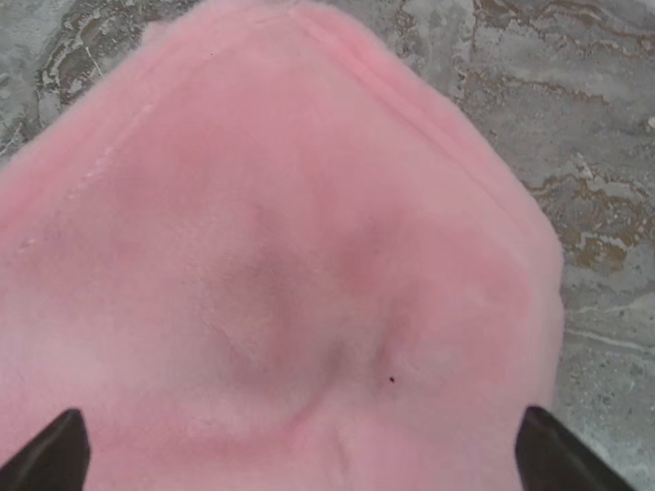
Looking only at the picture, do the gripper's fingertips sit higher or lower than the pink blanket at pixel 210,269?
The gripper's fingertips are lower in the picture.

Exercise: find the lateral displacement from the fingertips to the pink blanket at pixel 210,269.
For the fingers to line up with the pink blanket at pixel 210,269, the hand should shift 3.7 centimeters left.

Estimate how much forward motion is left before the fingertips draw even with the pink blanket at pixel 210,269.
The along-axis distance from the fingertips to the pink blanket at pixel 210,269 works out to 7.1 centimeters.

